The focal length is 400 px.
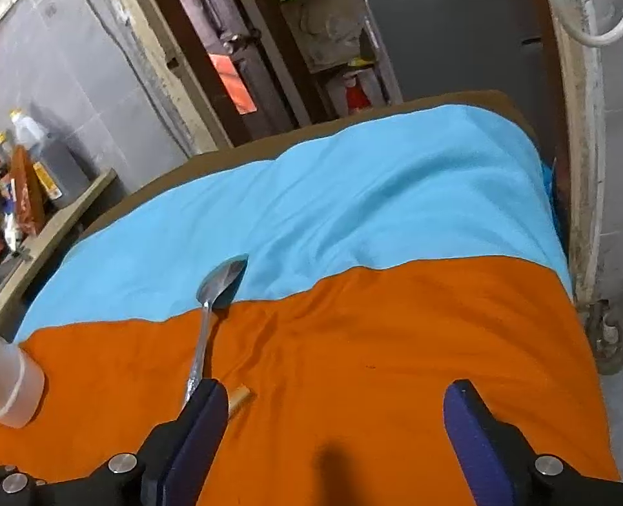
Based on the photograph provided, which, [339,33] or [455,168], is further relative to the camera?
[339,33]

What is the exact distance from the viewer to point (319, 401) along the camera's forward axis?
168mm

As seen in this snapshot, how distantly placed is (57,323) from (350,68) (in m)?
1.72

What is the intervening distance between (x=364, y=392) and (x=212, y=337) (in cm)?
10.5

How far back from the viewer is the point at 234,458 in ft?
0.53

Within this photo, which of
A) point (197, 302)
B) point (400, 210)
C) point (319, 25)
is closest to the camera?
point (400, 210)

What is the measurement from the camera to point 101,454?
0.616ft

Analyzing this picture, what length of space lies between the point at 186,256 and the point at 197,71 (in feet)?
1.83

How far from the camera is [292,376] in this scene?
185 mm

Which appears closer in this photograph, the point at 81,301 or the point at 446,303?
the point at 446,303

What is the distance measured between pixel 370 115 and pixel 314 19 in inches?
64.37

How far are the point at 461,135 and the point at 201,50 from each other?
670mm

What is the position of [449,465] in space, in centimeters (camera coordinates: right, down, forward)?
(5.0, 7.7, 12.3)

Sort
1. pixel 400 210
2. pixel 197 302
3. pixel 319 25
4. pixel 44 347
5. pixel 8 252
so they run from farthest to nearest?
pixel 319 25 → pixel 8 252 → pixel 44 347 → pixel 197 302 → pixel 400 210

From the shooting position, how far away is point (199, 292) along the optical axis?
0.841 feet

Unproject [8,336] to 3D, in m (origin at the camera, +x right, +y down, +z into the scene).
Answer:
(-0.492, 0.122, 0.491)

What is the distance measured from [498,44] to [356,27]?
3.218 ft

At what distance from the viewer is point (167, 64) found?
638 millimetres

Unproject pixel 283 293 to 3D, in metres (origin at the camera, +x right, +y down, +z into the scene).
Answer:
(-0.016, 0.024, 0.233)

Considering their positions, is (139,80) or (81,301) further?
(139,80)

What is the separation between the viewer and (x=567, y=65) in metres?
0.54

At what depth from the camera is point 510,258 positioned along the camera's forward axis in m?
0.19

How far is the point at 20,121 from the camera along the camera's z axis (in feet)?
2.10
